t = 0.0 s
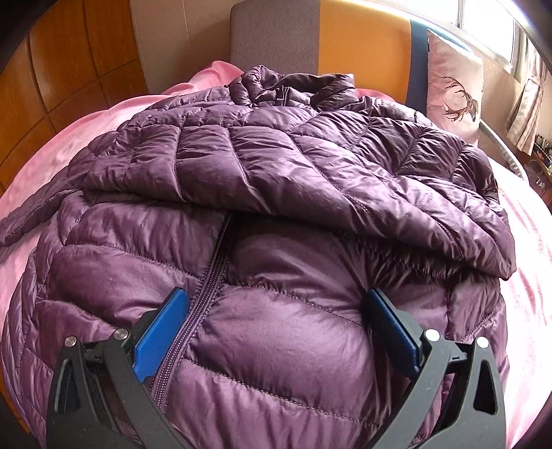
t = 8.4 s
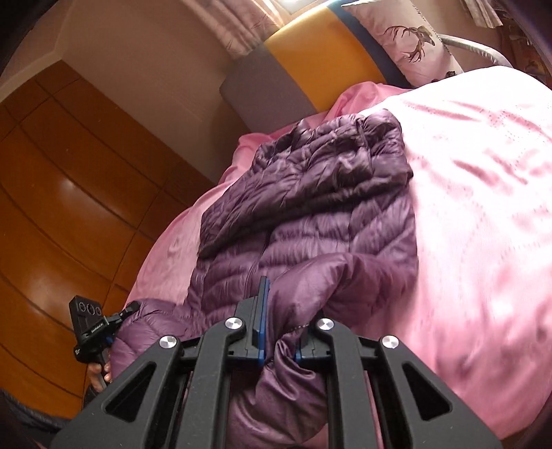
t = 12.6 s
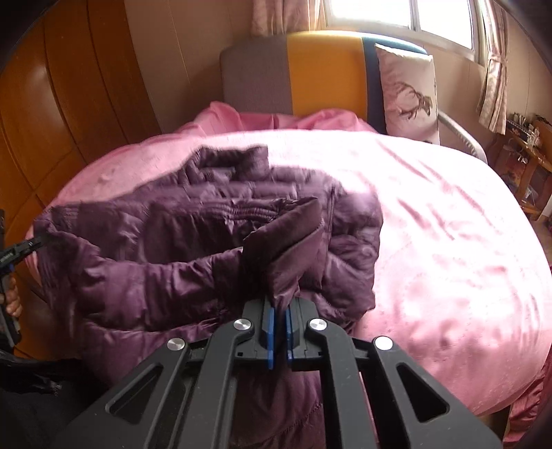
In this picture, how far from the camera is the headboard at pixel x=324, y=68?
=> Approximately 0.802 meters
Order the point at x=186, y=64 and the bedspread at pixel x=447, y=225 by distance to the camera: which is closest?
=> The bedspread at pixel x=447, y=225
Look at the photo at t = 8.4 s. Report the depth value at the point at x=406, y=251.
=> Approximately 0.175 meters
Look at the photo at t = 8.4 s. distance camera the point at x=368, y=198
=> Approximately 0.235 meters
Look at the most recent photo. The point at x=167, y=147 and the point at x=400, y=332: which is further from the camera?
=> The point at x=167, y=147
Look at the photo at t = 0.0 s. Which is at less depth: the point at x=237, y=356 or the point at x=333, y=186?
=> The point at x=237, y=356
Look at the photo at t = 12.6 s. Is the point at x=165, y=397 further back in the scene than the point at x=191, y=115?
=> No
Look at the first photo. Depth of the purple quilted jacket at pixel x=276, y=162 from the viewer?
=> Approximately 0.133 meters
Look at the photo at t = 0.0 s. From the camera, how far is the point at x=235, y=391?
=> Approximately 0.078 meters
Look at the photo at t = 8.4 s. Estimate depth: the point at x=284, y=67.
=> Approximately 0.821 meters
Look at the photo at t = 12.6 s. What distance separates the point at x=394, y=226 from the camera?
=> Approximately 0.280 meters
